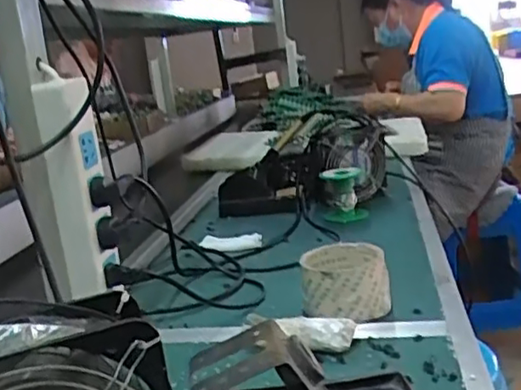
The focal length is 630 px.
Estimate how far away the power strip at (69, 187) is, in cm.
60.6
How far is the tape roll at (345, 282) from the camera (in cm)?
63.2
